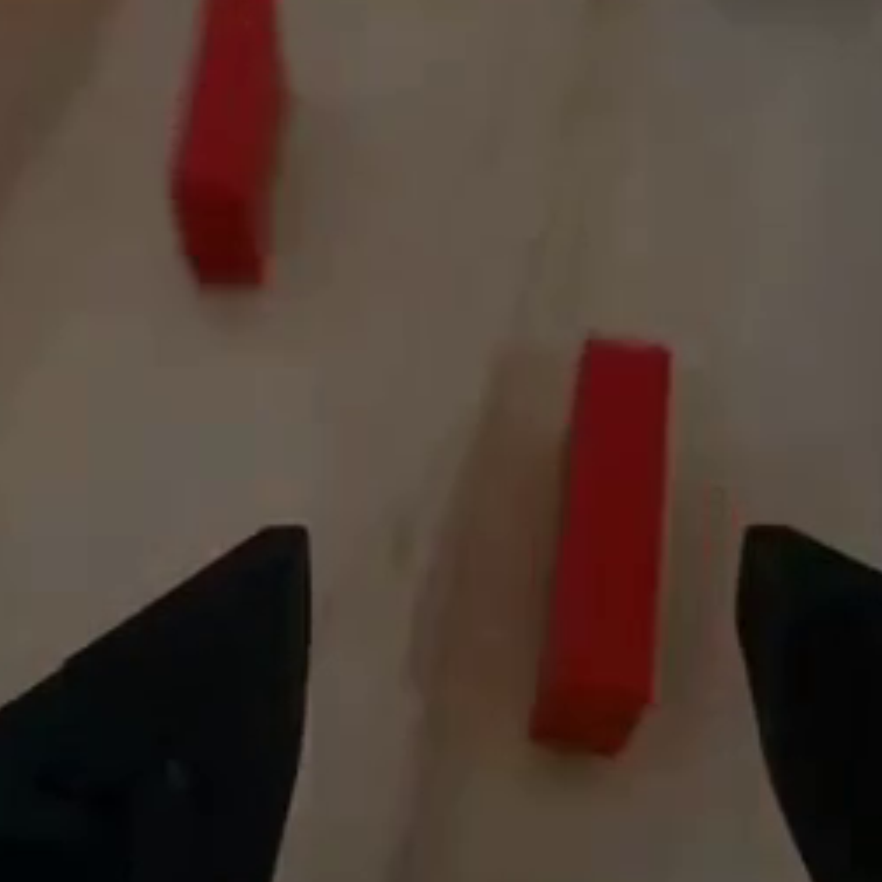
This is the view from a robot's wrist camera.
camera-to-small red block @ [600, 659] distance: 0.164 m
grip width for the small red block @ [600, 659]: 0.015 m
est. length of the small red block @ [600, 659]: 0.066 m
